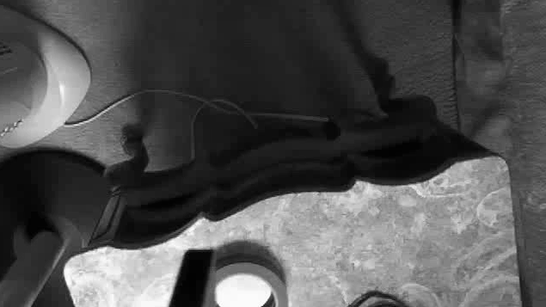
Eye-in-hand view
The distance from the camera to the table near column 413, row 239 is seven hundred fifty-three millimetres.
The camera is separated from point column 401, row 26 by one thousand two hundred fifty-nine millimetres.
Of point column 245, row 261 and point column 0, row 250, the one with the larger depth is point column 0, row 250.
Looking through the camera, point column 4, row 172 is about one thousand two hundred twenty-four millimetres away.
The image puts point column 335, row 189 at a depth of seven hundred thirty millimetres.
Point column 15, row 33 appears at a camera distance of one thousand one hundred forty-four millimetres.
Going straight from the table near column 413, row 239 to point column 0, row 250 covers eight hundred sixty-seven millimetres.
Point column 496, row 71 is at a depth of one thousand one hundred thirty-six millimetres.
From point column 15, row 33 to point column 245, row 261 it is six hundred ninety-two millimetres.
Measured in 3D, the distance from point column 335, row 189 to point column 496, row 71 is five hundred forty-nine millimetres.
